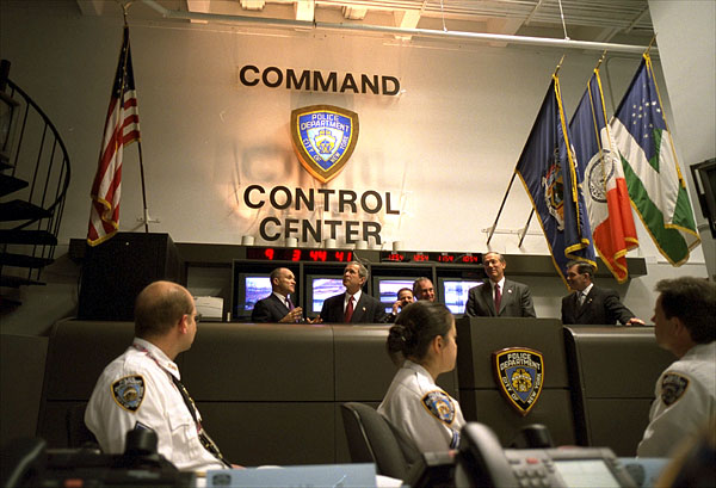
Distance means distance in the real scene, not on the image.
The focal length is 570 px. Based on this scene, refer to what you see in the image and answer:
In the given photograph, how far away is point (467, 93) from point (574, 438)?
5.44 metres

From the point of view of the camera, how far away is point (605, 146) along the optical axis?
516 cm

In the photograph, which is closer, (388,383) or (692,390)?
(692,390)

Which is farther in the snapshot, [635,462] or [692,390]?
[692,390]

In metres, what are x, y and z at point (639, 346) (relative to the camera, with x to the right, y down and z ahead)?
(1.85, 0.68, 3.74)

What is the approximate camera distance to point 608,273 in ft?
23.3

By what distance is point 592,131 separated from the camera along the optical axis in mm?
5391

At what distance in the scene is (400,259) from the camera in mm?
6637

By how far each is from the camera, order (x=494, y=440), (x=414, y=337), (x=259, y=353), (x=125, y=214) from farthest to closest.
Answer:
(x=125, y=214), (x=259, y=353), (x=414, y=337), (x=494, y=440)

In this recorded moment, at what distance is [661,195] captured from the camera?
15.1ft

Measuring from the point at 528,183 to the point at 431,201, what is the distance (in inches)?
63.9

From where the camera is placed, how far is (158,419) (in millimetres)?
1847

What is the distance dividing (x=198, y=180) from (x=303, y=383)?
417 cm

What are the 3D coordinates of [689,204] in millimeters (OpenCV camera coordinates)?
(2596, -309, 4449)

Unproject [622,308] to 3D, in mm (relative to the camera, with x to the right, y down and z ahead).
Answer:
(2274, 554, 4883)

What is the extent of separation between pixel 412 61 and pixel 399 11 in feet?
2.26

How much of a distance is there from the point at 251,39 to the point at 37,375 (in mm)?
5533

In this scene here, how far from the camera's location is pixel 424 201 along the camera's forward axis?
740 centimetres

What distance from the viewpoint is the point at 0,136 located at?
5426 millimetres

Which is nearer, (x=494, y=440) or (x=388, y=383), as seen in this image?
(x=494, y=440)

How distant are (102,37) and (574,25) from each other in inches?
259

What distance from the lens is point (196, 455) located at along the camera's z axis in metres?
1.92

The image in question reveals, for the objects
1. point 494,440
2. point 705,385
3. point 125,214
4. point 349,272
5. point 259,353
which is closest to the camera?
point 494,440
